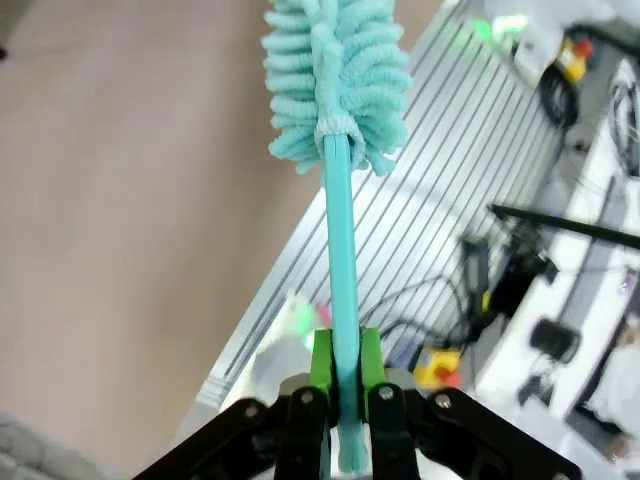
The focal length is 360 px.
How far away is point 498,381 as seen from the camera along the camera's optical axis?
0.669 m

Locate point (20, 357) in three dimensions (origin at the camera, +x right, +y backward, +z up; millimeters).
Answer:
(-363, -309, -132)

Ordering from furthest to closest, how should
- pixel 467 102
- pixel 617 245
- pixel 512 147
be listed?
pixel 512 147, pixel 467 102, pixel 617 245

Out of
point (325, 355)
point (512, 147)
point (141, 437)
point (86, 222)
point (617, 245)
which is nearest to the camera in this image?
point (325, 355)

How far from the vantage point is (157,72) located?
30.8 centimetres

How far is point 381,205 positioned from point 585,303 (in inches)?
23.92

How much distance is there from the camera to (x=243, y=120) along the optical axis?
353 mm

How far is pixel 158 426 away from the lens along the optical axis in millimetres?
394

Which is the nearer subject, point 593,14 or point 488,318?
point 593,14

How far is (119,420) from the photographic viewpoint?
1.223 feet

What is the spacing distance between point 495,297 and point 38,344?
0.807 metres

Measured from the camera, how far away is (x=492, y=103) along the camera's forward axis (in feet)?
2.077

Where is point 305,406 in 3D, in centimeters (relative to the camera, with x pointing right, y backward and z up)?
(-0.6, -10.0, -4.7)

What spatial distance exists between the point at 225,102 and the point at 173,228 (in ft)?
0.459

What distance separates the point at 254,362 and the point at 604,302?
2.974 ft

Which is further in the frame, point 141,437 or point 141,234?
point 141,437

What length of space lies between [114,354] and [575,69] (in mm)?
997

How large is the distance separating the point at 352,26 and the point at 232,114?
24.5 centimetres

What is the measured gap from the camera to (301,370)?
0.504 meters

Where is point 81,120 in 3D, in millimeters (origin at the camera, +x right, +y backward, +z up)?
(-243, -291, 126)

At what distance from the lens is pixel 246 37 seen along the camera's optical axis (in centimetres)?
33.0

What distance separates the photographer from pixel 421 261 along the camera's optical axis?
2.123ft
